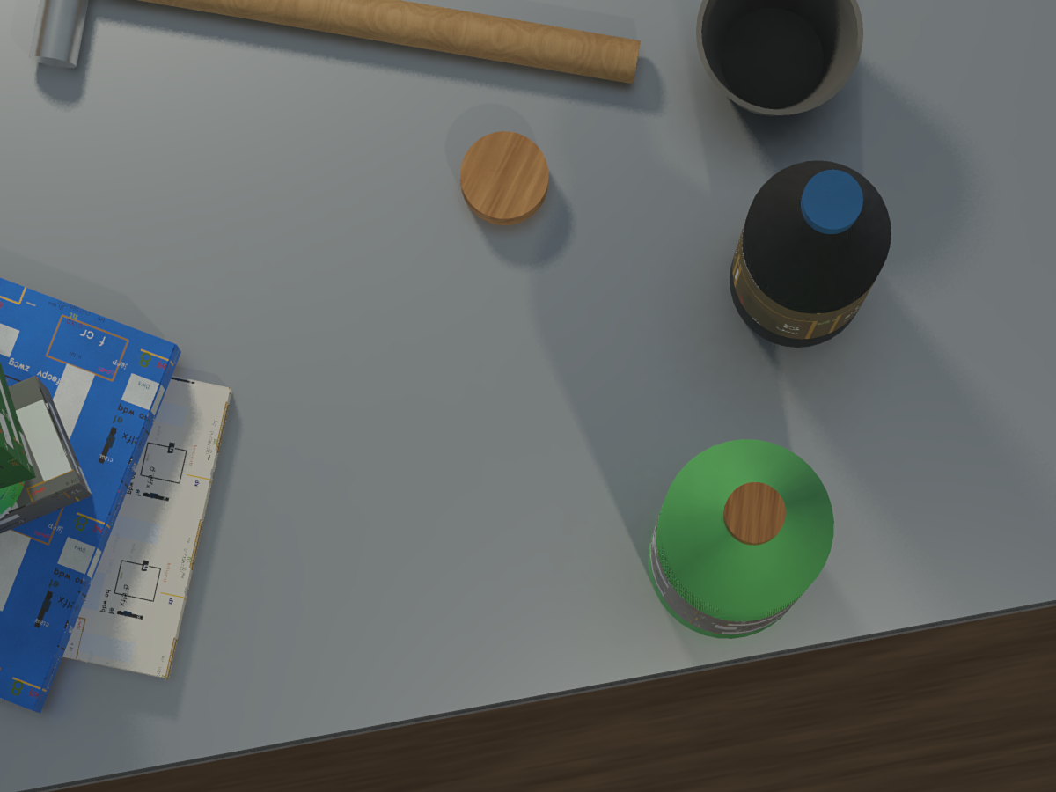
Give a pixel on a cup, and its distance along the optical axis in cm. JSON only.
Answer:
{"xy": [780, 51], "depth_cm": 266.2}

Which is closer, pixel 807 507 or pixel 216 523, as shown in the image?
pixel 807 507

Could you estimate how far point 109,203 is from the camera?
2656 mm

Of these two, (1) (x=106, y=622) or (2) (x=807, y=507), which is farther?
(1) (x=106, y=622)

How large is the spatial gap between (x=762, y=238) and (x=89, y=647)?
454 mm

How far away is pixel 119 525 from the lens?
8.590 ft

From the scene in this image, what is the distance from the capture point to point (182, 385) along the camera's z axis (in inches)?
103.41

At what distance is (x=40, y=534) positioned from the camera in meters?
2.581

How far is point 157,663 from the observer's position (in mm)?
2610

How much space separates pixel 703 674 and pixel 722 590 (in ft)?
3.026

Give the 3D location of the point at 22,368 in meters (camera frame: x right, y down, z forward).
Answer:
(-0.276, -0.015, 2.591)

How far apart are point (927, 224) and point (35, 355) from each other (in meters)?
0.502

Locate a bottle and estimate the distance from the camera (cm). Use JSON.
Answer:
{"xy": [809, 253], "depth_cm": 242.0}

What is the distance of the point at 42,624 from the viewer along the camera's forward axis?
257.6 centimetres

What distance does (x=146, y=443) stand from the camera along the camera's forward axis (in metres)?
2.623

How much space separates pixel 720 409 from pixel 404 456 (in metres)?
0.178

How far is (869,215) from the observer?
7.994 feet

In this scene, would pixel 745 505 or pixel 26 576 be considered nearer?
pixel 745 505

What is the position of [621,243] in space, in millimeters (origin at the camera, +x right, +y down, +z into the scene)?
(52, -85, 2654)
